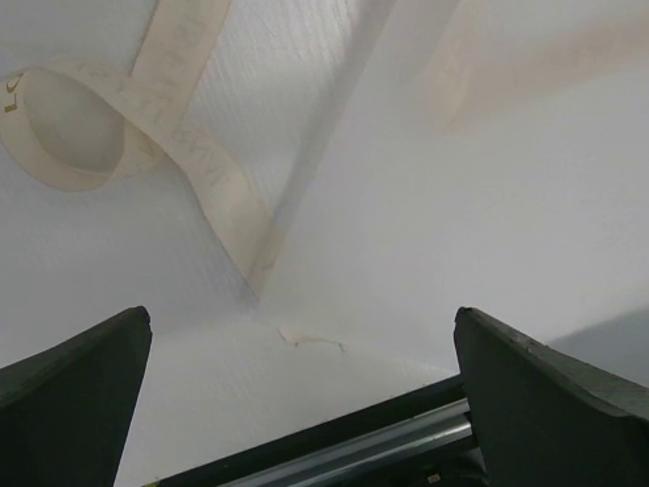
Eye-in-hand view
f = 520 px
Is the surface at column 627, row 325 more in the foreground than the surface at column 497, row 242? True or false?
false
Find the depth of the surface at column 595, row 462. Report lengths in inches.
3.0 inches
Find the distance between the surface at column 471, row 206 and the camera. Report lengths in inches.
10.2 inches
